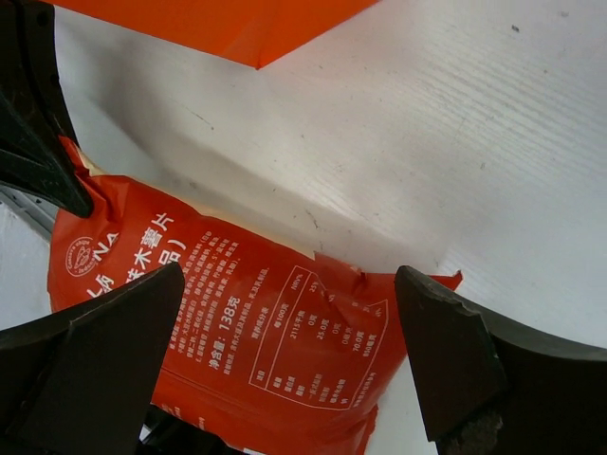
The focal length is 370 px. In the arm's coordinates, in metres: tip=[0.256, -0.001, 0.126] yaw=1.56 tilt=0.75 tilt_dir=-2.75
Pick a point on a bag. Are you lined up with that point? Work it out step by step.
Bag: pixel (285, 353)
Where the gripper would land if it went straight down: (352, 225)
Gap right in the picture ≈ -0.010 m
Gap up in the picture ≈ -0.049 m
Picture right, in the arm's axes = (cos(yaw), sin(yaw)) = (cos(1.56), sin(1.56)) = (0.011, 1.000)
Picture up, in the arm's axes = (-sin(yaw), cos(yaw)) = (-1.000, 0.011)
Move = gap right × picture right + gap up × picture up = -0.010 × (0.011, 1.000) + (-0.049) × (-1.000, 0.011) = (0.049, -0.011) m
New position = tip + move = (0.256, -0.001) + (0.049, -0.011) = (0.305, -0.012) m
Distance to move = √(0.049² + (-0.011)²) = 0.050 m
Lined up (within 0.02 m)? 0.050 ≥ 0.02, so no
